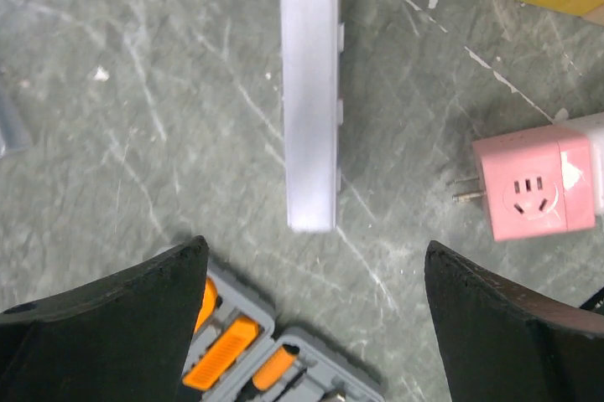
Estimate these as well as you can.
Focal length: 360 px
[request] How far away is the long white plastic power strip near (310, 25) from the hand's fingertips, in centimeters? A rough figure will do.
[reply] About 12 centimetres
